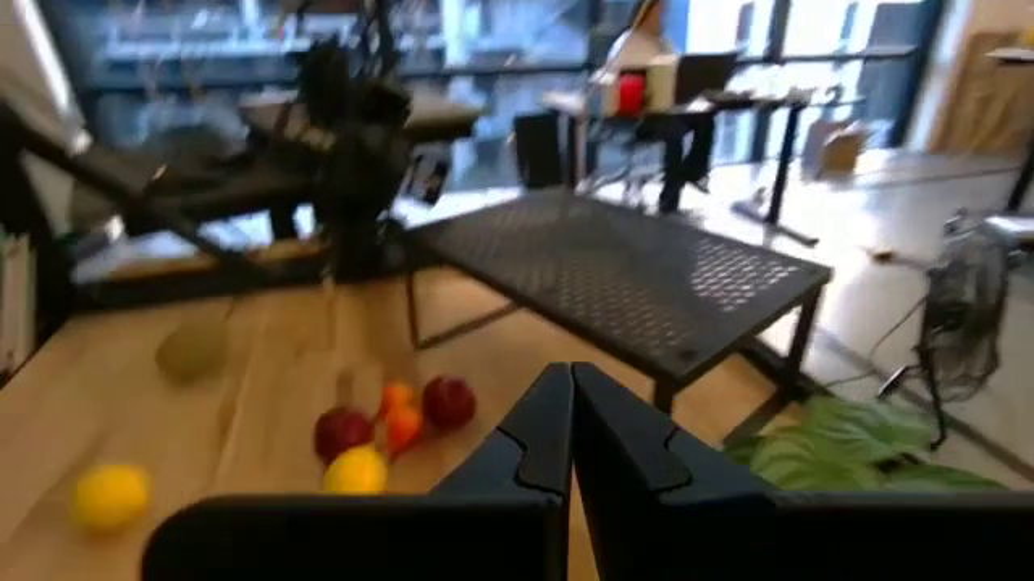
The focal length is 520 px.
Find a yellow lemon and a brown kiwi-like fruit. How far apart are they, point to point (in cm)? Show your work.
Yellow lemon: pixel (357, 473), depth: about 36.7 cm
Brown kiwi-like fruit: pixel (191, 349), depth: about 51.3 cm
Gap in the image plane: about 22.5 cm
Depth gap = 51.3 - 36.7 = 14.6 cm
Total distance = sqrt(gap in the image plane^2 + depth gap^2) = sqrt(22.5^2 + 14.6^2) = 26.8 cm
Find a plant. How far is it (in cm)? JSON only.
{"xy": [852, 449], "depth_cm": 23.9}
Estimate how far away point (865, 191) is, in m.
3.806
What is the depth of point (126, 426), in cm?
45.8
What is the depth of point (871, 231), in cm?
311.5
